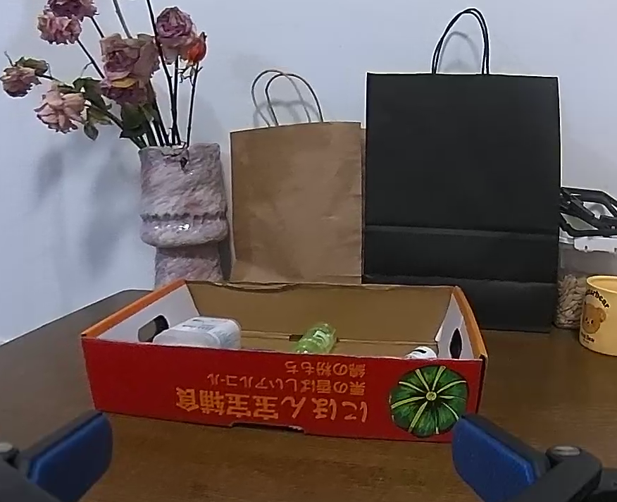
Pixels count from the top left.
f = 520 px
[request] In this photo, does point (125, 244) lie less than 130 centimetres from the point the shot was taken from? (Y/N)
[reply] Y
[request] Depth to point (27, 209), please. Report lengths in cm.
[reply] 97.3 centimetres
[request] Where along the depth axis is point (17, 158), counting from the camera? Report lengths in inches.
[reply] 37.8 inches
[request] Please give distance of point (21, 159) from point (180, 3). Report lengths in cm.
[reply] 46.4 centimetres
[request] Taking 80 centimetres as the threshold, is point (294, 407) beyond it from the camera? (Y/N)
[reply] N
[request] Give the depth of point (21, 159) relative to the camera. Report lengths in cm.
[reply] 95.9 centimetres
